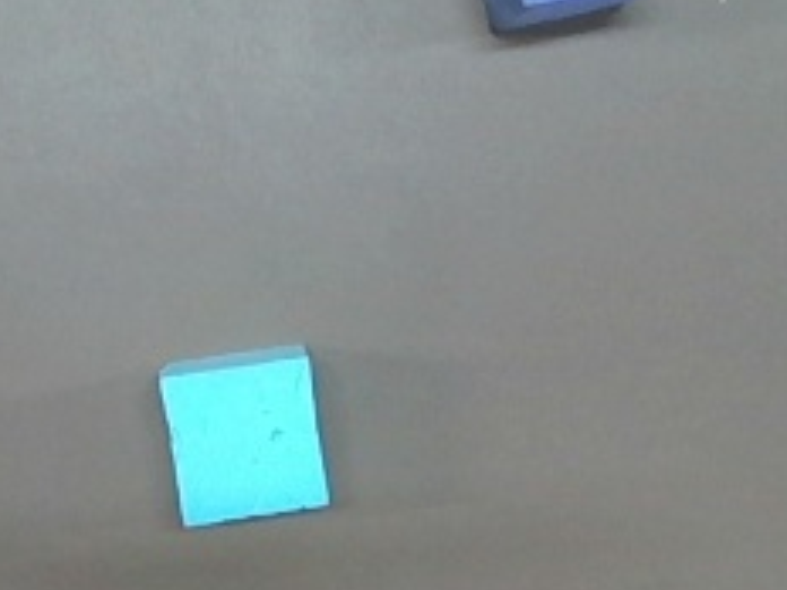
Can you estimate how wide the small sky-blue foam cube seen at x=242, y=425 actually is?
Approximately 5.6 centimetres.
